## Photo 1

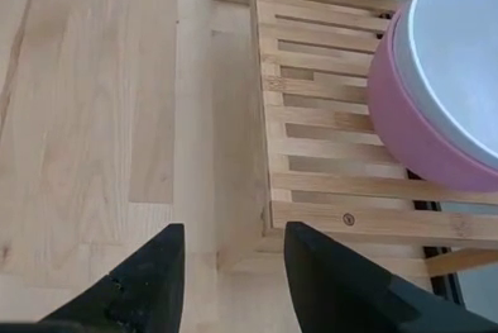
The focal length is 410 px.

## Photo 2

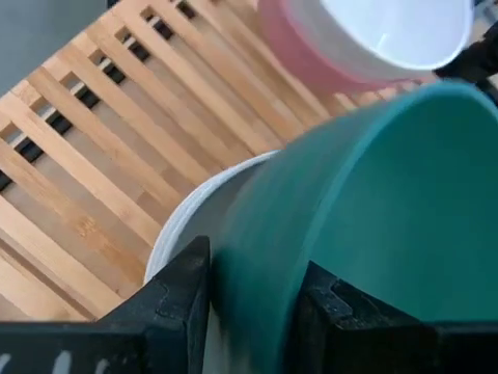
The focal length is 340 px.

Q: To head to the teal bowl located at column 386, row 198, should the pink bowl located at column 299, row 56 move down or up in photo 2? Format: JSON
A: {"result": "down"}
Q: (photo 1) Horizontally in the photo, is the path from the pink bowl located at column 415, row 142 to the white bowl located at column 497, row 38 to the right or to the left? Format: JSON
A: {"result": "right"}
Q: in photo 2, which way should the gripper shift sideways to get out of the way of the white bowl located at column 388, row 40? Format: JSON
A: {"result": "left"}
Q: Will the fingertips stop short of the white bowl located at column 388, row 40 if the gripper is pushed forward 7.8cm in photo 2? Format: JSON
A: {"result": true}
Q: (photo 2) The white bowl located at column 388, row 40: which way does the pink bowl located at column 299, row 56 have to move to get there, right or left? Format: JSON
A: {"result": "right"}
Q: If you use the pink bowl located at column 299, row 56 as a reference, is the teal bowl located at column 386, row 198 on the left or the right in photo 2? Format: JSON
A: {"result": "right"}
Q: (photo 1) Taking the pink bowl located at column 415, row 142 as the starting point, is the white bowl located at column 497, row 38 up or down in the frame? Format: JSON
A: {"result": "up"}
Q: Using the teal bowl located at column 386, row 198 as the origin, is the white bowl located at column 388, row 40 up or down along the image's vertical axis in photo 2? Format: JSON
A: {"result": "up"}
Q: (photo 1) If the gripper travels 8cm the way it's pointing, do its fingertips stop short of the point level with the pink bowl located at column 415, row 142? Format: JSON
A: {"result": true}
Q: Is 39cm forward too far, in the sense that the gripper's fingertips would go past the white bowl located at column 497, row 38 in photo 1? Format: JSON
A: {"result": true}
